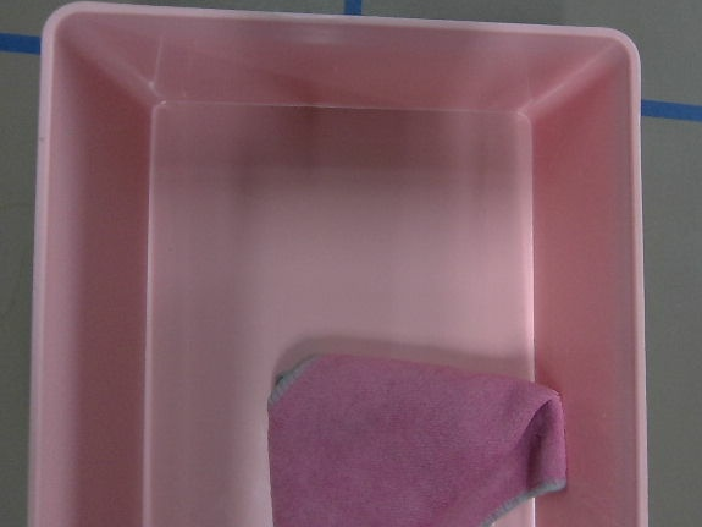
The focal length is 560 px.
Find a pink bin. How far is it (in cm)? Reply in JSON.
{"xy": [93, 247], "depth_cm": 25.5}
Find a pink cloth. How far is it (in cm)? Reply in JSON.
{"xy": [410, 440], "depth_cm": 30.7}
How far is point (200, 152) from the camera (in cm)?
32.1
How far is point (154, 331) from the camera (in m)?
0.315
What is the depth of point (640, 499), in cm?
24.0
